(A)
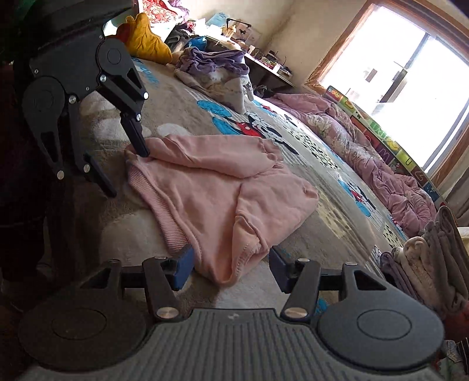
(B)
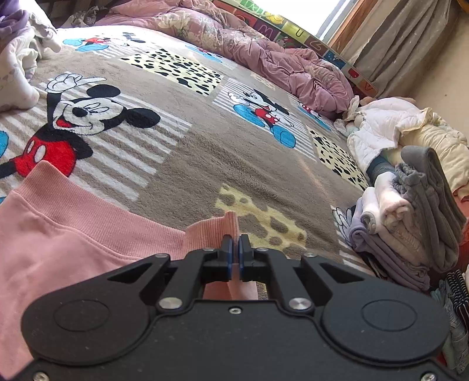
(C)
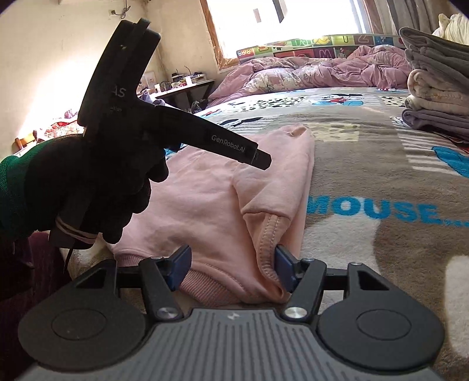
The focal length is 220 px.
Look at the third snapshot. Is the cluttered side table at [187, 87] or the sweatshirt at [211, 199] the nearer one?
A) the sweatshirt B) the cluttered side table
A
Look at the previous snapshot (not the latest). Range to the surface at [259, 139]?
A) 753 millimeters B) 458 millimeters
B
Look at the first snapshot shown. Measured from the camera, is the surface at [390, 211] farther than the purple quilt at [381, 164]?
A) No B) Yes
A
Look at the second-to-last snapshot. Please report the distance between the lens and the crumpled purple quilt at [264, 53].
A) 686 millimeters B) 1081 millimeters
B
